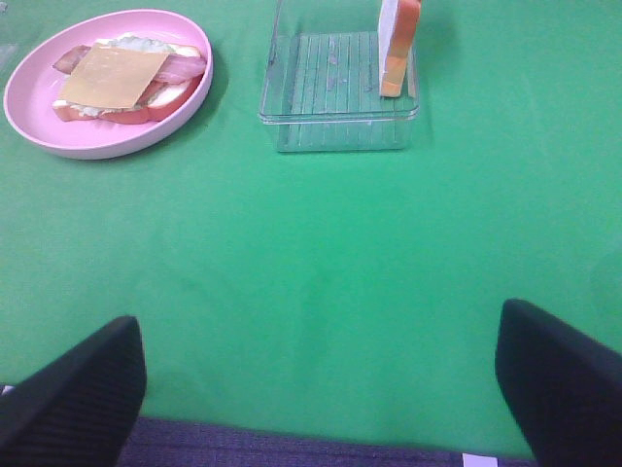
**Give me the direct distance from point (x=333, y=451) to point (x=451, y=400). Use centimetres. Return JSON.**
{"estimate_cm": 7.9}

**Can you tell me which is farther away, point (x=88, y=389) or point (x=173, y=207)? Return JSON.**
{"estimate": "point (x=173, y=207)"}

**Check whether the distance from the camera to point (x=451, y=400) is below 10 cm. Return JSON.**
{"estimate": false}

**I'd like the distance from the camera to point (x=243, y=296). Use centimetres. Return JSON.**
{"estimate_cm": 35.7}

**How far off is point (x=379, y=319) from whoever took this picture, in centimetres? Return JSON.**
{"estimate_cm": 33.6}

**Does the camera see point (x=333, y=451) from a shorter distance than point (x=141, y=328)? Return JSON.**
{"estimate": true}

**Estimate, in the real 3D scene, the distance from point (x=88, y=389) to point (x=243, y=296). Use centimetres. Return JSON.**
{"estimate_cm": 26.5}

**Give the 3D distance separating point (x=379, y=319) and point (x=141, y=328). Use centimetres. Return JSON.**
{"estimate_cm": 17.0}

